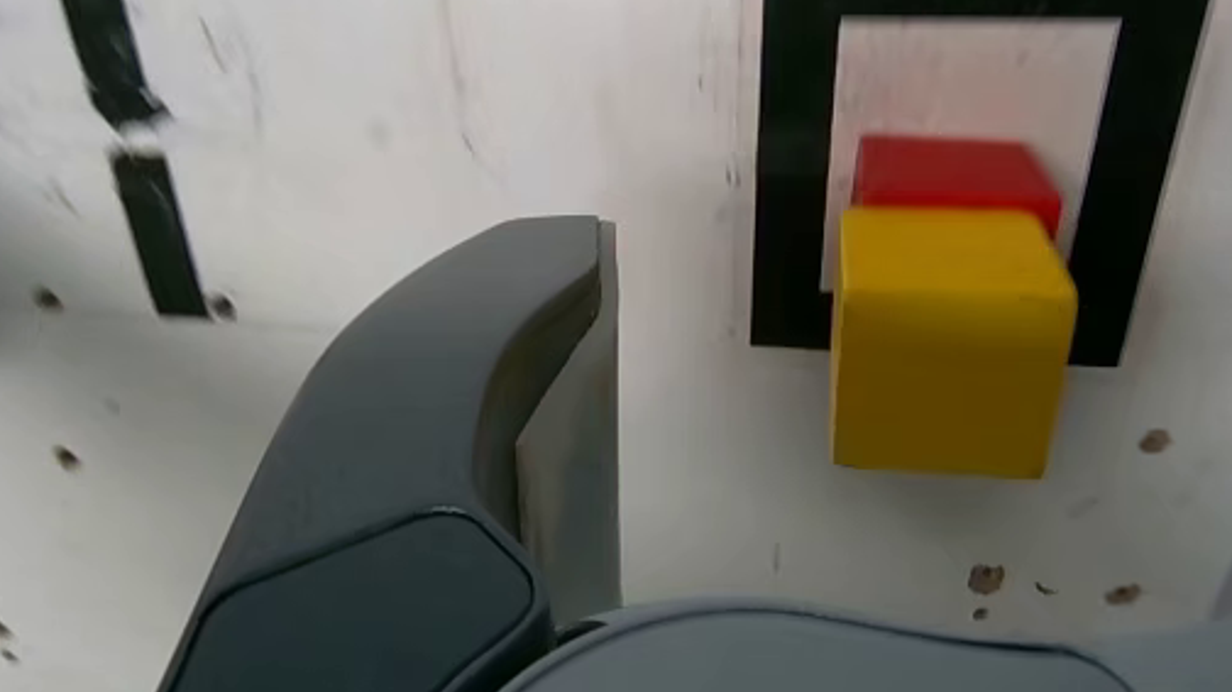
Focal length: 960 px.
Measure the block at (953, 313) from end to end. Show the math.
True span ≈ 5.4 cm
Edges: (946, 473), (959, 212)
Span in the image = √((959 - 946)² + (473 - 212)²) = 261 px
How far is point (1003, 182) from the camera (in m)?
0.207
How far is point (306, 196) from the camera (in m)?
0.278
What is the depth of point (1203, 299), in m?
0.235
